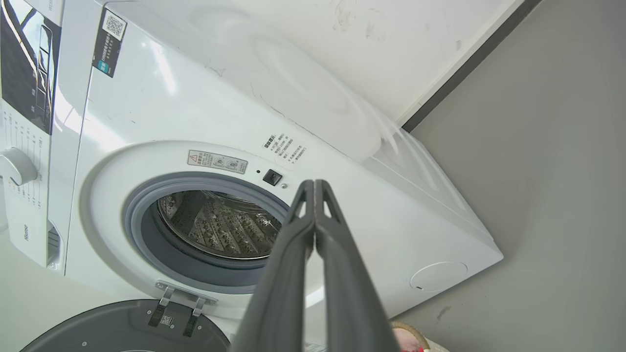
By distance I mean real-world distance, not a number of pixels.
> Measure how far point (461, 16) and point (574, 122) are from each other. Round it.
I get 0.46 m.
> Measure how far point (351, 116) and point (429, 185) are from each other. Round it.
I get 0.21 m.
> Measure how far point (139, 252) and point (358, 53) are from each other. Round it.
I get 0.82 m.
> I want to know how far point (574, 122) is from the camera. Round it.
Looks like 0.48 m.
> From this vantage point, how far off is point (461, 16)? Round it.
The depth is 0.73 m.
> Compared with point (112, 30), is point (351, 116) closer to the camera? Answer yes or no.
no
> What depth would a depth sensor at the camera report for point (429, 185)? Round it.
I'd estimate 0.49 m.
